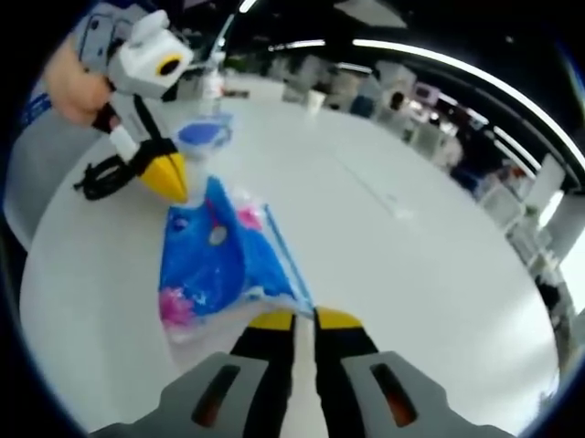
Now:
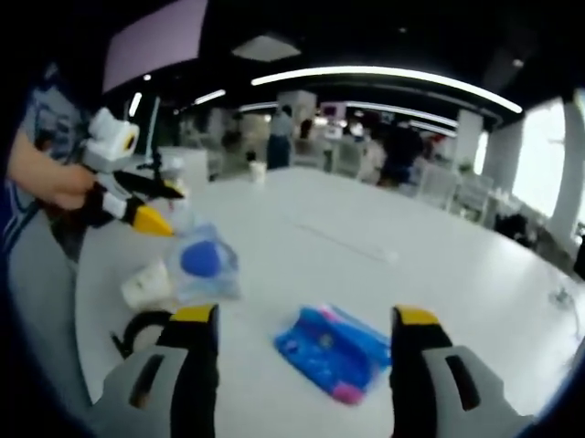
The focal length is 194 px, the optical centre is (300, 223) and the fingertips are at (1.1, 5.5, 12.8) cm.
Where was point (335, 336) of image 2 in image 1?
[229, 233]
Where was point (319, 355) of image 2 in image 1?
[196, 247]
